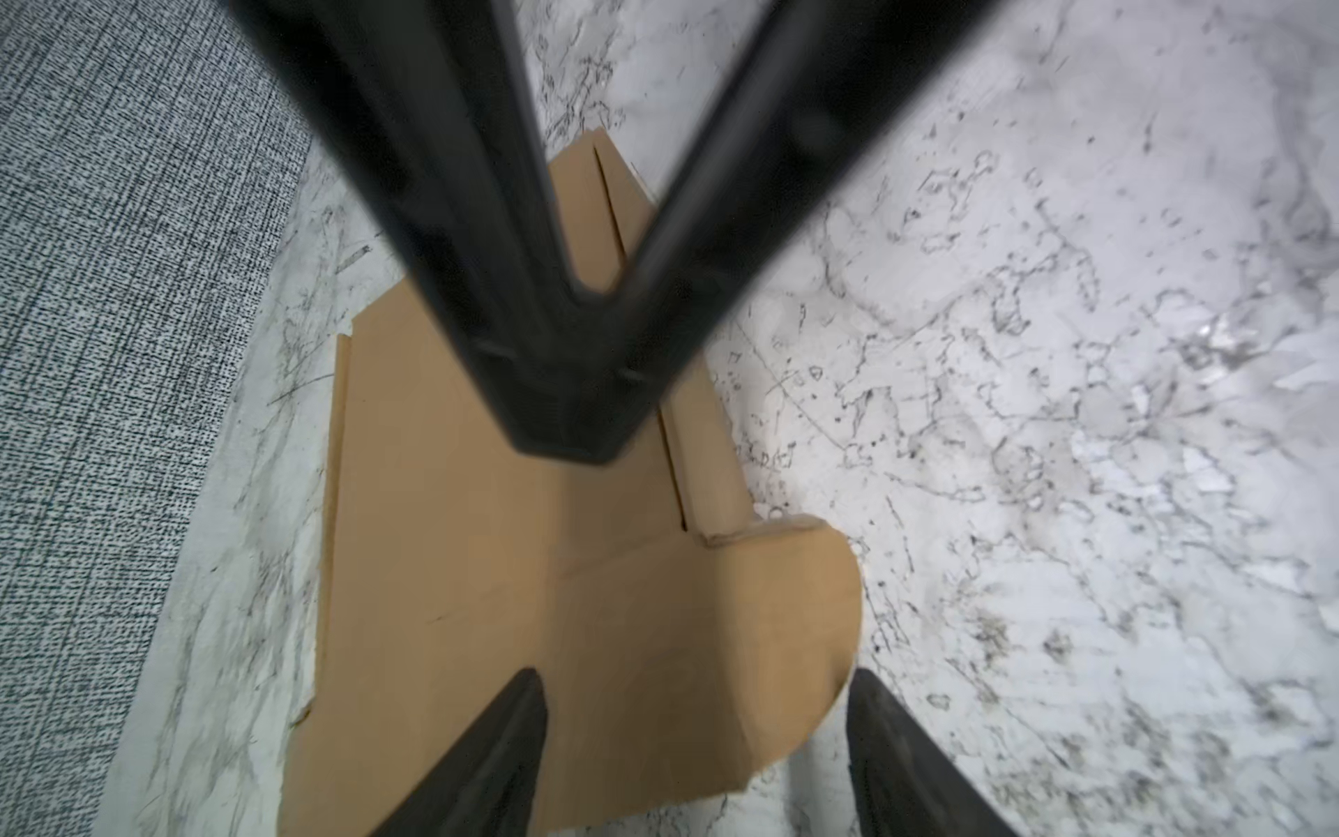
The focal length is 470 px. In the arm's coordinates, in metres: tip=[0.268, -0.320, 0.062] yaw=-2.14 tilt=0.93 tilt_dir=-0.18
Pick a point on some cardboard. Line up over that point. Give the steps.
Cardboard: at (513, 524)
Where the gripper would land: (765, 668)
Error right in the picture ≈ -0.054 m
Error up in the picture ≈ 0.036 m
Picture right, in the arm's axes = (cos(yaw), sin(yaw)) = (cos(-2.14), sin(-2.14)) = (-0.539, -0.842)
Picture up, in the arm's axes = (-sin(yaw), cos(yaw)) = (0.842, -0.539)
Move = error right × picture right + error up × picture up = -0.054 × (-0.539, -0.842) + 0.036 × (0.842, -0.539) = (0.059, 0.026) m
Goal = tip + move = (0.268, -0.320) + (0.059, 0.026) = (0.327, -0.294) m
Distance to move = √(0.059² + 0.026²) = 0.064 m
Lined up already (within 0.02 m)? 0.064 ≥ 0.02, so no
